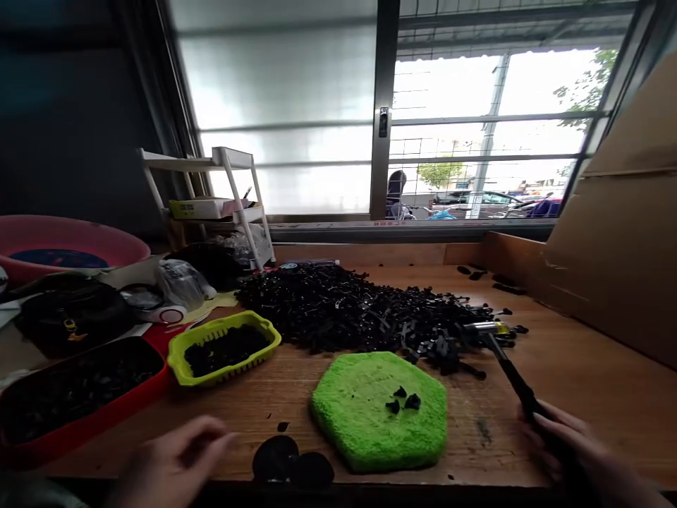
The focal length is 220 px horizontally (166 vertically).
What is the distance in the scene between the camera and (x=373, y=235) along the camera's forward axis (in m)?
0.953

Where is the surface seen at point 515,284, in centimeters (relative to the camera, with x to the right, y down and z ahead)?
(60.7, 14.0, 78.5)

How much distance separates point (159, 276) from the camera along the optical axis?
1.842 feet

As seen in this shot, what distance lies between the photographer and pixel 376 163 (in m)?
0.837

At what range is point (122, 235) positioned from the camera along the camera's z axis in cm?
76.4

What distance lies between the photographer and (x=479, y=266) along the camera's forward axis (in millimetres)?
977

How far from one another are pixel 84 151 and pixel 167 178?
0.329m

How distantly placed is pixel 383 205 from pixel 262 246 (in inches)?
20.80

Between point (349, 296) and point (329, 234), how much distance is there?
471mm

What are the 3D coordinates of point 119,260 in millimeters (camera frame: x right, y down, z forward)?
(-771, 31, 746)

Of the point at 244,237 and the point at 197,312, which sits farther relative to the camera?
the point at 244,237

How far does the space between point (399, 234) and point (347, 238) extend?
0.223 m

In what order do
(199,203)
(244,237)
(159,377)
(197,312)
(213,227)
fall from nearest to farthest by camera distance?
1. (159,377)
2. (197,312)
3. (199,203)
4. (244,237)
5. (213,227)

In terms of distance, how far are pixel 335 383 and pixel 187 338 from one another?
32.6 centimetres

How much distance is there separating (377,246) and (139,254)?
2.987ft

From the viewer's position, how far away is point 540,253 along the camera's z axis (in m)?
0.679

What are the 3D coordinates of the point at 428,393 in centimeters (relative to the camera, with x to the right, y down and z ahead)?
(13.1, 27.2, 32.7)

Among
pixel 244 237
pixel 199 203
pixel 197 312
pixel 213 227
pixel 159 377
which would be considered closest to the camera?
pixel 159 377

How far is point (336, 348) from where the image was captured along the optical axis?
44.8 centimetres

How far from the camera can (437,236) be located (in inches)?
38.35

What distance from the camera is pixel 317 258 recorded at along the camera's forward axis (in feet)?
3.225

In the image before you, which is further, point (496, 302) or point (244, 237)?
point (244, 237)
